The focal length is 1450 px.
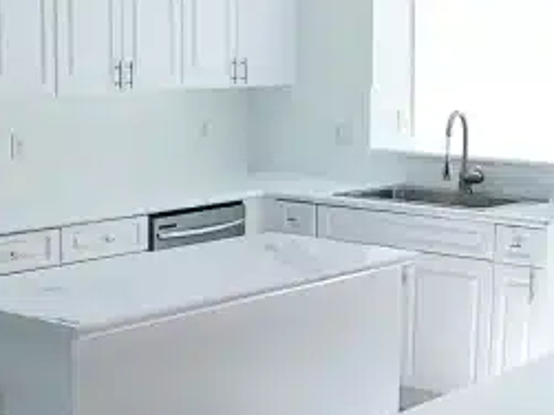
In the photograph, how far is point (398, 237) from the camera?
619 cm

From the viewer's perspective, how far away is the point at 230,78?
6.65 meters

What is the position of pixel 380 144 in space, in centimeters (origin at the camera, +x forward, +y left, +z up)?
(683, -47, 29)

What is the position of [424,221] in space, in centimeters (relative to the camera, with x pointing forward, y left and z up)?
(609, -60, -6)

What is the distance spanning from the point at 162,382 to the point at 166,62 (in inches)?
102

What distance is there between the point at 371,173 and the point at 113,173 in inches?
47.9

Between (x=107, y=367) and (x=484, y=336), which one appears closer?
(x=107, y=367)

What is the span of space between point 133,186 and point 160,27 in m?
0.76

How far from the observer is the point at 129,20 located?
6097mm

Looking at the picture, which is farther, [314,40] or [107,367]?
[314,40]

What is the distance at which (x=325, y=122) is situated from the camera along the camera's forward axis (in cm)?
698

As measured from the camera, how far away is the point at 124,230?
573 cm

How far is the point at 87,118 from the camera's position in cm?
638

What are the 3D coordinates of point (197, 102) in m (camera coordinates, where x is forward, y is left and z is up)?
(6.96, 0.38, 0.50)

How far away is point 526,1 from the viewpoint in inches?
256

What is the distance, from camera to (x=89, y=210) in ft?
18.8

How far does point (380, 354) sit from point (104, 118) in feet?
6.72

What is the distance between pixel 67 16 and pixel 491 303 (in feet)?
6.72

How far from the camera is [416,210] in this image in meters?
6.13

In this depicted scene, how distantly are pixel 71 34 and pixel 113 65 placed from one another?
266 mm
